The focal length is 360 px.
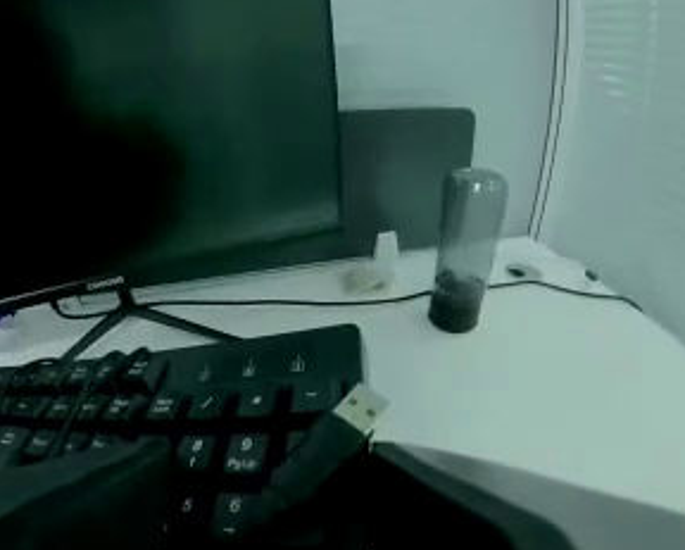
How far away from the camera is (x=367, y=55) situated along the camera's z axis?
0.504 metres

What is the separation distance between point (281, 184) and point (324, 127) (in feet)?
0.285

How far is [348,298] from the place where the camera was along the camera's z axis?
536mm

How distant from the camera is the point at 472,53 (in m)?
0.550

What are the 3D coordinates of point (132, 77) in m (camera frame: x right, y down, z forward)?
(-0.201, -0.198, 0.286)

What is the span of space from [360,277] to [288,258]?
12.0 cm

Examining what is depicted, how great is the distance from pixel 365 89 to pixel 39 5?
44.9 cm

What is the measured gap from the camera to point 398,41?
506 millimetres

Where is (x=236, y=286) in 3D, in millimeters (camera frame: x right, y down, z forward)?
(-165, 20, 545)

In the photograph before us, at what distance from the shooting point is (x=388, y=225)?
60.6 cm

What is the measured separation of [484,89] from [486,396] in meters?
0.502

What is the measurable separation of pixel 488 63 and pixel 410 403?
56.3cm

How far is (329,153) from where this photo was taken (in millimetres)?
432

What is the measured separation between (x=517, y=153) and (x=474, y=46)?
0.225 meters

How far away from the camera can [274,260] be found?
57.6 cm

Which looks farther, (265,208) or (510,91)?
(510,91)

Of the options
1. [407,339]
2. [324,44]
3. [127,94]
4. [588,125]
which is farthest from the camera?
[588,125]

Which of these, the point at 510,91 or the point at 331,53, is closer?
the point at 331,53

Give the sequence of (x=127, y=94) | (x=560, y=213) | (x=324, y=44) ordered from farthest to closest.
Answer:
1. (x=560, y=213)
2. (x=324, y=44)
3. (x=127, y=94)

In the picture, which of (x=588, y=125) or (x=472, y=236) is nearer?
(x=472, y=236)

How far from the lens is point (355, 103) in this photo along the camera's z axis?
0.535 metres

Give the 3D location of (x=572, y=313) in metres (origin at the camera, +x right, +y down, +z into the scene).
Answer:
(0.349, 0.058, 0.520)

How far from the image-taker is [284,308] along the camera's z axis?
507mm
